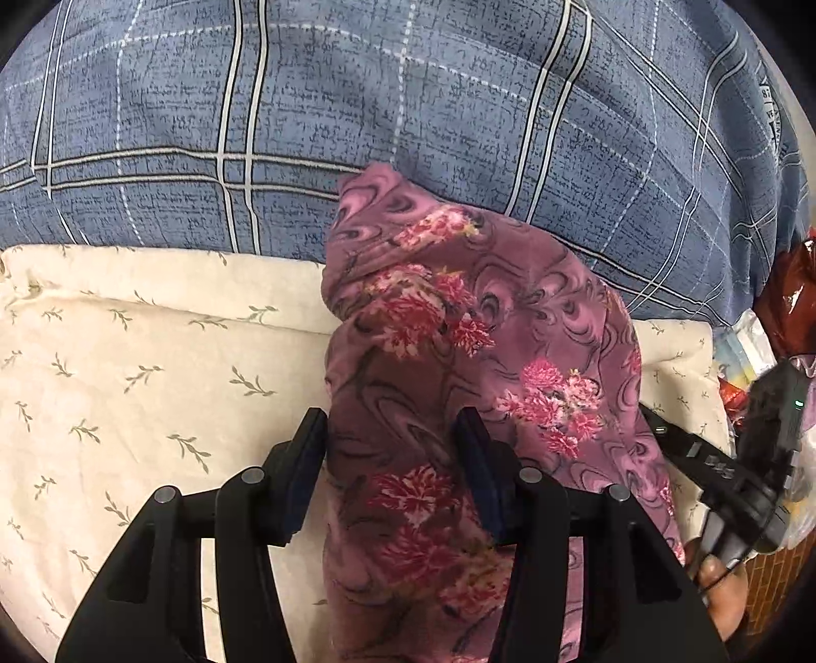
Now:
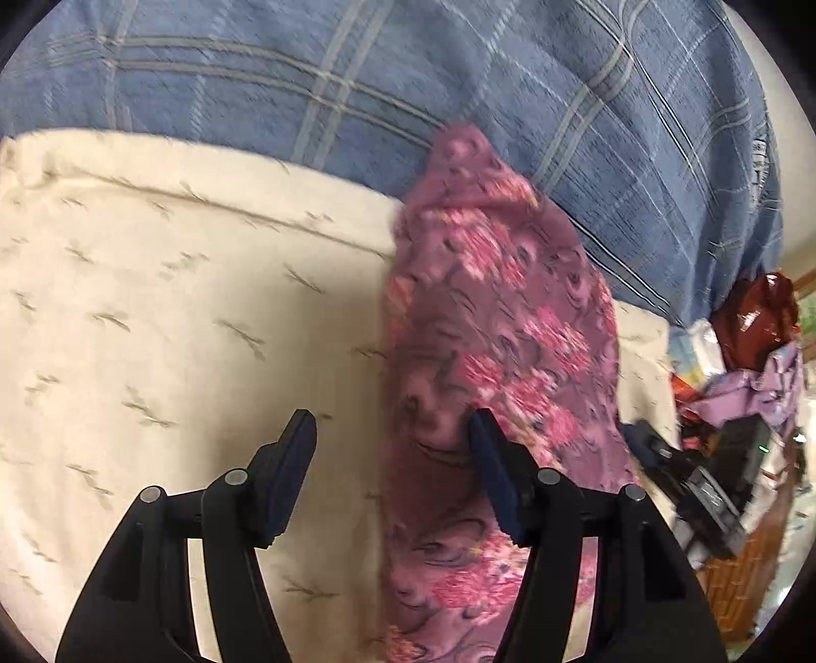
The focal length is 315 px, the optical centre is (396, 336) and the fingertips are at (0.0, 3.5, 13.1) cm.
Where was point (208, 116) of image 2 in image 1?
[140, 220]
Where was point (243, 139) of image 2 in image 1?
[178, 237]
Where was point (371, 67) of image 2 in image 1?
[265, 131]
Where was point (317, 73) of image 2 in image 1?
[214, 156]
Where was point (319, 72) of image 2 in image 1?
[216, 155]
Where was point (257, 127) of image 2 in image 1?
[185, 224]
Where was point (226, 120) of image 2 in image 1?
[156, 222]
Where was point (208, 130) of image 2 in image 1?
[146, 234]
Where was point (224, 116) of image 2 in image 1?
[152, 219]
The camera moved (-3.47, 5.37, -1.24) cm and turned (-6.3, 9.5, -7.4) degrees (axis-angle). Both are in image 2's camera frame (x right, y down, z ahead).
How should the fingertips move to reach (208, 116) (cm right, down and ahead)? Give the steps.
Match in image 1: (140, 220)
Lens distortion: too large to triangulate
Estimated depth: about 17.4 cm
Right of the camera: about -15.2 cm
Down from the camera: about -17.9 cm
Offset = (right, down, depth) - fingertips = (-15.2, -17.9, 17.4) - (0.0, 3.5, 13.1) = (-15.2, -21.4, 4.3) cm
Between the fingers? no
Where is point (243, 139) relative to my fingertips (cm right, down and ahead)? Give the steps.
Match in image 1: (178, 237)
Lens distortion: too large to triangulate
Estimated depth: about 20.1 cm
Right of the camera: about -12.7 cm
Down from the camera: about -16.3 cm
Offset = (right, down, depth) - fingertips = (-12.7, -16.3, 20.1) - (0.0, 3.5, 13.1) = (-12.7, -19.8, 7.0) cm
Between the fingers? no
